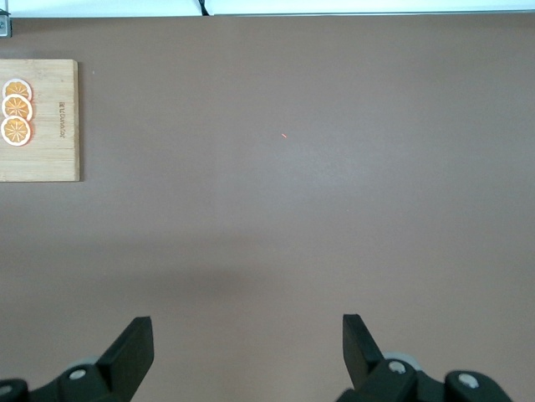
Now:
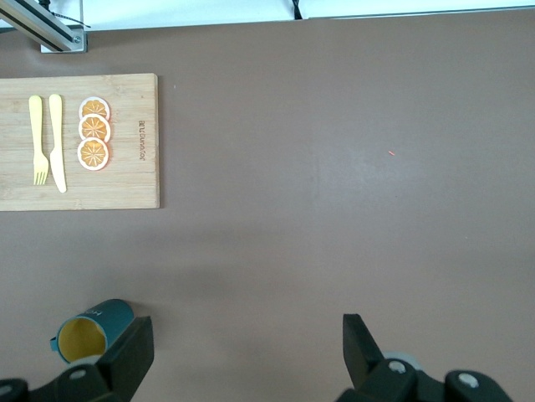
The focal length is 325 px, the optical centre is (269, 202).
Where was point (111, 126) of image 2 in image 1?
[33, 106]
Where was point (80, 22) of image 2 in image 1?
[4, 9]
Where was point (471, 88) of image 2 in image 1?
[355, 80]
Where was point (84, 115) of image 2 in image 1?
[7, 95]
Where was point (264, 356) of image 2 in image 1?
[172, 314]
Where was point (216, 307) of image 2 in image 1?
[130, 271]
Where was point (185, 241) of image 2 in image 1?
[102, 211]
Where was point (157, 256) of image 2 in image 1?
[77, 225]
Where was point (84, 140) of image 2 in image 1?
[7, 118]
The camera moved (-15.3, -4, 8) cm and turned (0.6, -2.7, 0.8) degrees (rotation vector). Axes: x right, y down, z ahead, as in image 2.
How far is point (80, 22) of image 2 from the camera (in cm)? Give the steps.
In image 1: (4, 9)
Lens distortion: small
With the camera's turn undone = (4, 9) rotated by (-0.6, 2.7, -0.8) degrees = (28, 24)
Parallax in x = 28 - 80 = -52 px
Pixels from centre = 28 - 269 = -241 px
Depth = (focal length * move right - pixels from centre * move ahead) / parallax = (325 * (-15.3) - (-241) * 8) / (-52) = (-4972.5 - (-1928)) / (-52) = -3044.5 / (-52) = 58.5 cm
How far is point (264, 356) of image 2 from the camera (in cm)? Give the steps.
In image 1: (172, 314)
Lens distortion: small
With the camera's turn undone = (172, 314) rotated by (-0.6, 2.7, -0.8) degrees = (190, 318)
Parallax in x = 190 - 264 = -74 px
Pixels from centre = 190 - 269 = -79 px
Depth = (focal length * move right - pixels from centre * move ahead) / parallax = (325 * (-15.3) - (-79) * 8) / (-74) = (-4972.5 - (-632)) / (-74) = -4340.5 / (-74) = 58.7 cm
